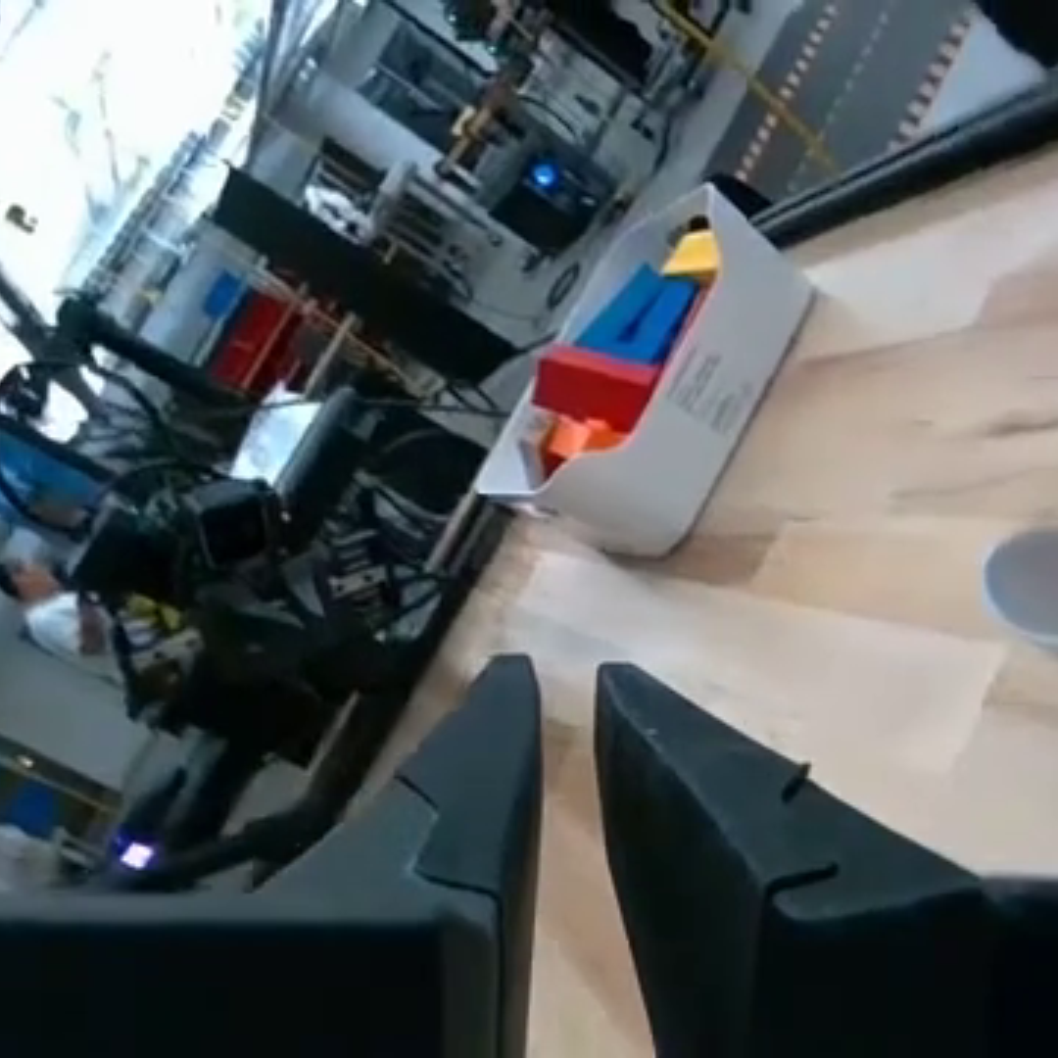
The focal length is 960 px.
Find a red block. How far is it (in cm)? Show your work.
Location: (592, 386)
Edges: (539, 376), (648, 401)
Span in pixels = sqrt((648 - 539)^2 + (401 - 376)^2) = 112 px
True span: about 6.3 cm
Distance = focal length * true span / span in pixels = 960 * 6.3 / 112 = 54.0 cm
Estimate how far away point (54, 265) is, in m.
4.722
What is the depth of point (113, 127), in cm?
461.8
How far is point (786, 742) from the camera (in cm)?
35.0
